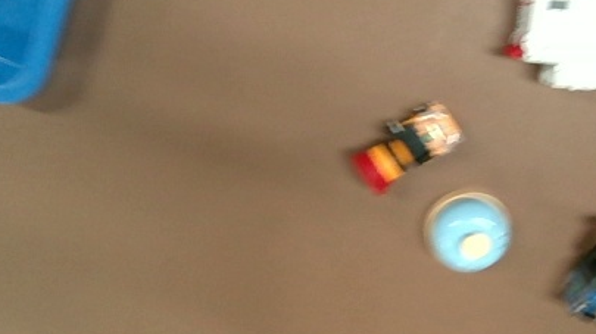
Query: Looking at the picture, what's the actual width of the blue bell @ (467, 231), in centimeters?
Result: 6.6
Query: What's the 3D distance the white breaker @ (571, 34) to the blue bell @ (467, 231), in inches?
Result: 6.2
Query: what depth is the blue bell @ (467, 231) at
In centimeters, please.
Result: 42.7
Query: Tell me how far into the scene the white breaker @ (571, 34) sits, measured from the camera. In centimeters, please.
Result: 39.0
